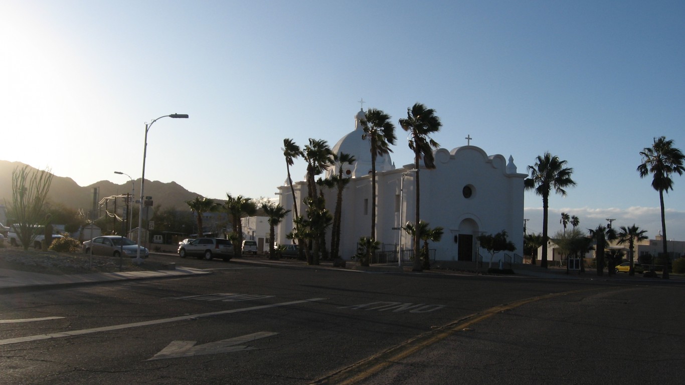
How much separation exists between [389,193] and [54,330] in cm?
4211

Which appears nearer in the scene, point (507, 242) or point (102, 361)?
point (102, 361)

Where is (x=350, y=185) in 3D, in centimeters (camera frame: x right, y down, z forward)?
(82, -67, 5644)

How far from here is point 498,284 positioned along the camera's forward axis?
84.0 feet

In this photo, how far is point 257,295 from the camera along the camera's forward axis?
16.4m

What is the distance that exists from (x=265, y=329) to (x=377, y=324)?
7.66 ft

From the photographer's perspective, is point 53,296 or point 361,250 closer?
point 53,296

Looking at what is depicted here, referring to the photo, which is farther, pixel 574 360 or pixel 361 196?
pixel 361 196

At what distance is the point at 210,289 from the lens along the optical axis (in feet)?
59.2

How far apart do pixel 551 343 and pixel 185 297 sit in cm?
962

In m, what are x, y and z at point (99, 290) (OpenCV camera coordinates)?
(-7.02, 2.83, 16.55)

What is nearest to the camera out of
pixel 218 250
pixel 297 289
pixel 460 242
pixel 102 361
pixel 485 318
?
pixel 102 361

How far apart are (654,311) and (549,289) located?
781 centimetres

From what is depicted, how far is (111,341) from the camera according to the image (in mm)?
8688

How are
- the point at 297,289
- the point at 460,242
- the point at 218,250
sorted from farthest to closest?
1. the point at 460,242
2. the point at 218,250
3. the point at 297,289

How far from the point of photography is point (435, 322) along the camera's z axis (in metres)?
11.9

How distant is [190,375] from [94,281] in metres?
13.6

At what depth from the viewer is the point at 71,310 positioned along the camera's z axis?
39.7 feet

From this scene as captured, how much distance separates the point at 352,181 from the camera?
185 ft

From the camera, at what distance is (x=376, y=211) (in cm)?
5175

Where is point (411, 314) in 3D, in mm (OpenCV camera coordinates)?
(1588, 2800, 13180)

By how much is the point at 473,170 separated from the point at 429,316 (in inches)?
1527

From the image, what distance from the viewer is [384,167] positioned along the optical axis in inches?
2293
